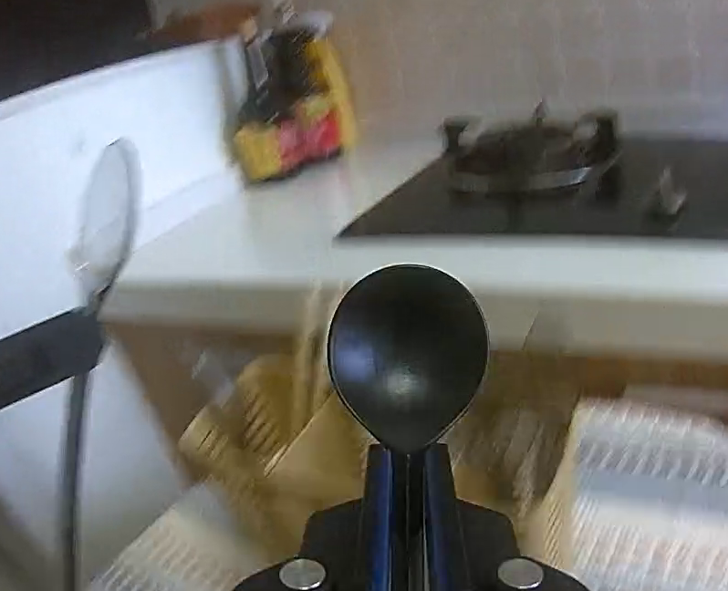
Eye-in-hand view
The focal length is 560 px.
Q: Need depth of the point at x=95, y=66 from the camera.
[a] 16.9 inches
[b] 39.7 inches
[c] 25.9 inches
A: [b] 39.7 inches
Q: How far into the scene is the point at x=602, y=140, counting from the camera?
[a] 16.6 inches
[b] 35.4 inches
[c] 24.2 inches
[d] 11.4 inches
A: [c] 24.2 inches
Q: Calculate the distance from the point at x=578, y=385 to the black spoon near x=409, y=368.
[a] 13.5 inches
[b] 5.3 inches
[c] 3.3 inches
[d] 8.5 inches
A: [a] 13.5 inches
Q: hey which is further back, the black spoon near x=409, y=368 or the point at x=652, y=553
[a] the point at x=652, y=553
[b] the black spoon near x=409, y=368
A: [a] the point at x=652, y=553
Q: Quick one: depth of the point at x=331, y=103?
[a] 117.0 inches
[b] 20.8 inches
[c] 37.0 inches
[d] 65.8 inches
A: [c] 37.0 inches
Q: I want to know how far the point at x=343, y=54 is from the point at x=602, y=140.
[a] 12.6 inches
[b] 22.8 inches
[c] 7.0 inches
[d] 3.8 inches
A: [b] 22.8 inches
